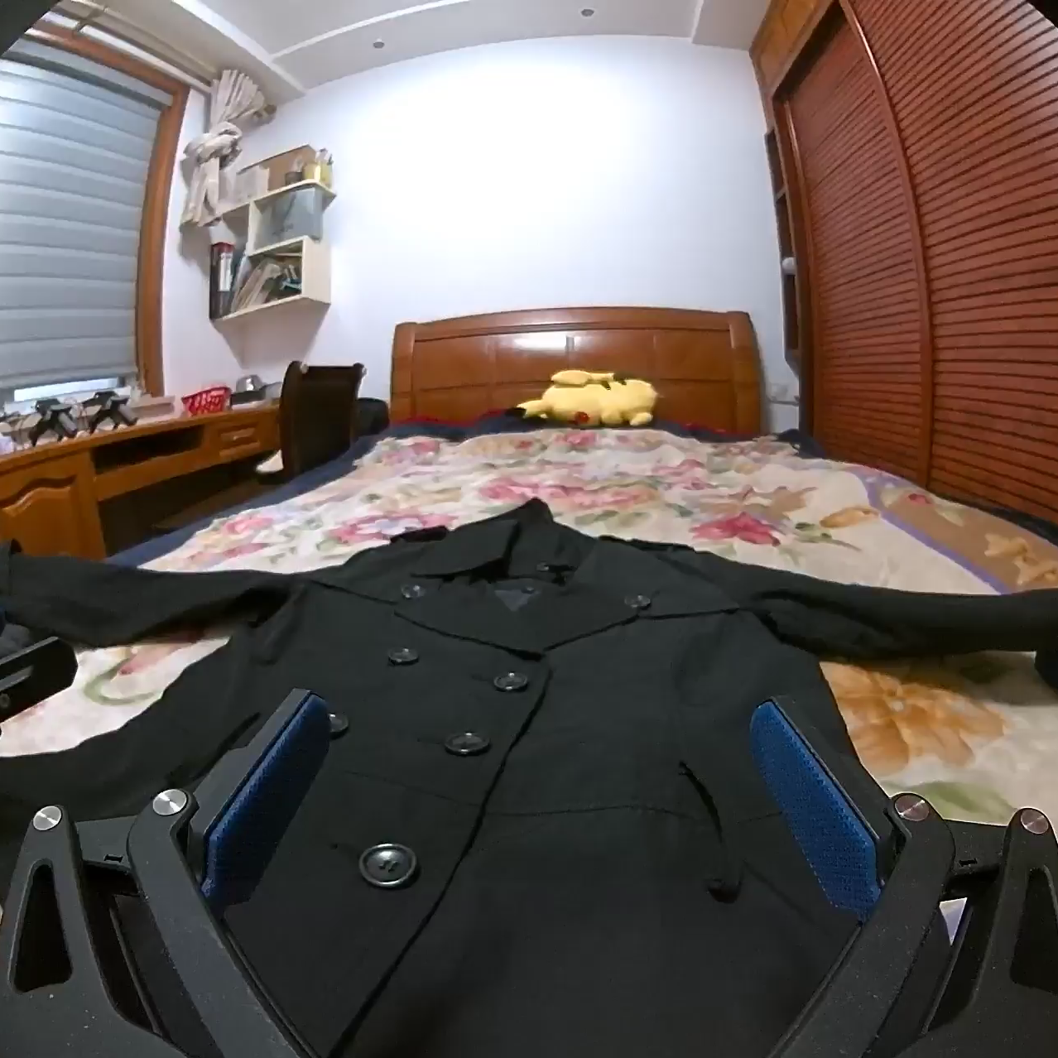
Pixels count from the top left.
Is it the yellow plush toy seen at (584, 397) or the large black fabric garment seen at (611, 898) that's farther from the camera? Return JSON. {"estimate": "yellow plush toy"}
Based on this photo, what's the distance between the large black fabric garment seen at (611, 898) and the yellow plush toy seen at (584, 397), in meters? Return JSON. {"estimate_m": 1.618}
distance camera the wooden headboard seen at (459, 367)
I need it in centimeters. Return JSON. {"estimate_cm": 186.7}
